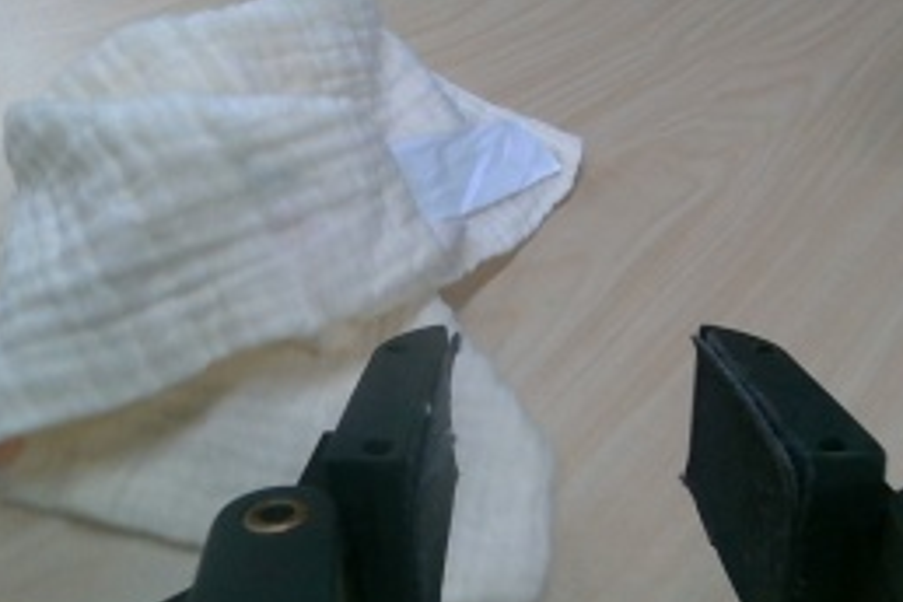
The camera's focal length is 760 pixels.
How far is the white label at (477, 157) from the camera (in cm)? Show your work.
True size ≈ 2.8 cm
Edge pixels: (464, 131), (498, 200)
Apparent size = sqrt((498 - 464)^2 + (200 - 131)^2) = 77 px
Distance from the camera = focal length * true size / apparent size = 760 * 2.8 / 77 = 27.6 cm
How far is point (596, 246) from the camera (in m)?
0.27
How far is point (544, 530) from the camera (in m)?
0.18
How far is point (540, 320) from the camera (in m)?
0.24
